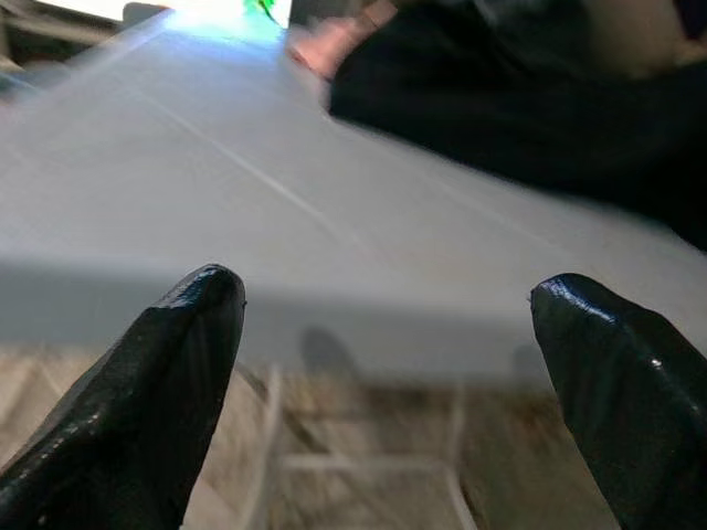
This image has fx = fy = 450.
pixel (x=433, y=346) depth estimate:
18.6 cm
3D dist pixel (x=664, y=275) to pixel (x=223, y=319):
27.3 cm
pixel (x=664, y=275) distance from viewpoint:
26.3 cm
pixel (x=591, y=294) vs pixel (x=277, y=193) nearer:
Pixel (x=591, y=294)
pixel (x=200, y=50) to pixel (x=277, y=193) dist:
32.7 cm
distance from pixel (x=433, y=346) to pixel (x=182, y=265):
10.3 cm
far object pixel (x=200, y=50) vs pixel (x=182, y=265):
Pixel (x=200, y=50)
